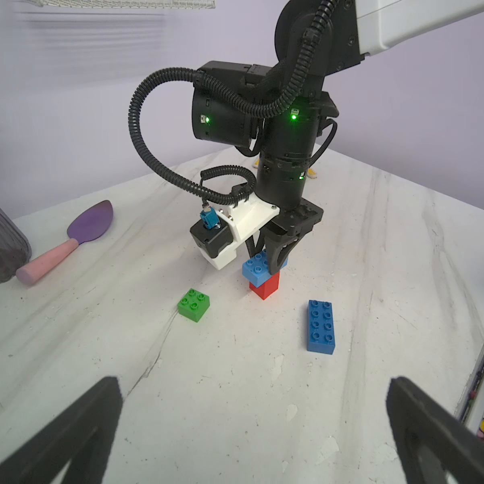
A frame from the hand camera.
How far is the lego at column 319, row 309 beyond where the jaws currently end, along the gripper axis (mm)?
approx. 236 millimeters
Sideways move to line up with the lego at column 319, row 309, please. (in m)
0.084 meters to the right
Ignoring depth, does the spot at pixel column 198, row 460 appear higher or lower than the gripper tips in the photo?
lower
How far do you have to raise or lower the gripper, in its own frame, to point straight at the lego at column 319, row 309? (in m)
0.168 meters down
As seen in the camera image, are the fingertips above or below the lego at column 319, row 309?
below
